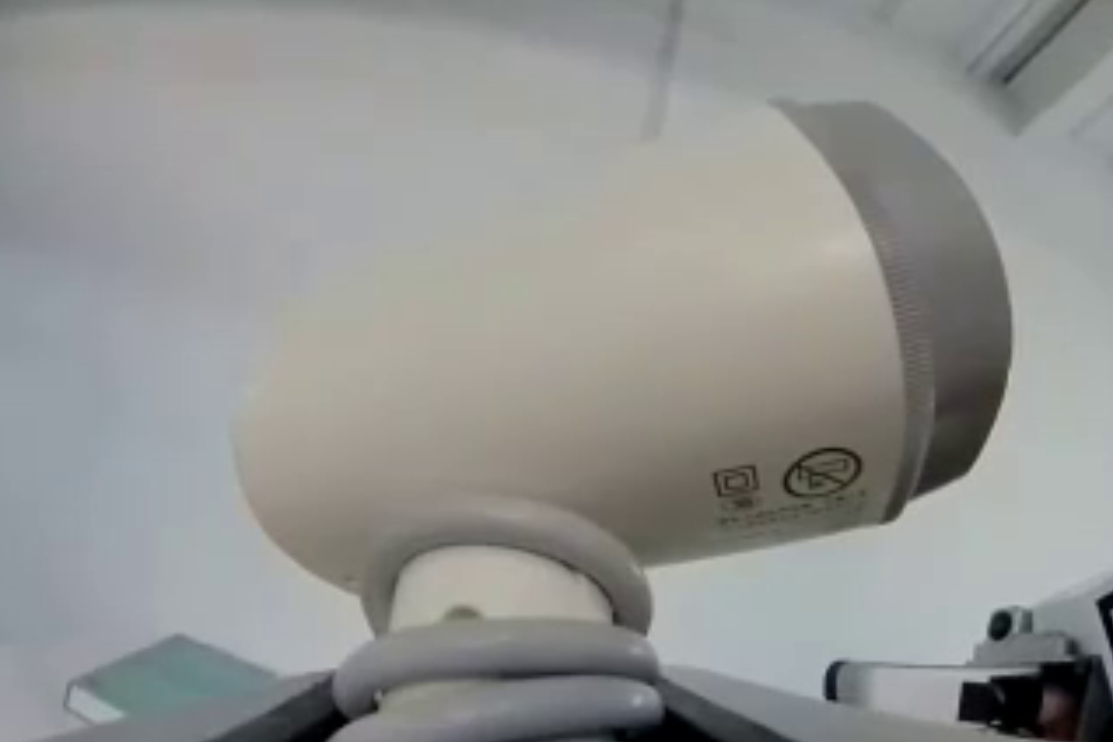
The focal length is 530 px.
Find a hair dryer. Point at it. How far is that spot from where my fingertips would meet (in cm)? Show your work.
Where the fingertips would meet: pixel (525, 654), depth ≈ 11.0 cm
Hair dryer: pixel (628, 393), depth ≈ 9.4 cm
Forward = object depth - fingertip depth = 9.4 - 11.0 = -1.6 cm
Right of the fingertips ≈ 1.7 cm
Down from the fingertips ≈ -5.7 cm
Straight-line distance = √(forward² + right² + down²) = √((-1.6)² + 1.7² + (-5.7)²) = 6.2 cm
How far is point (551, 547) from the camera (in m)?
0.097
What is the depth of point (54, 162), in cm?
99.0
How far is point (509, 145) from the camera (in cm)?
95.5
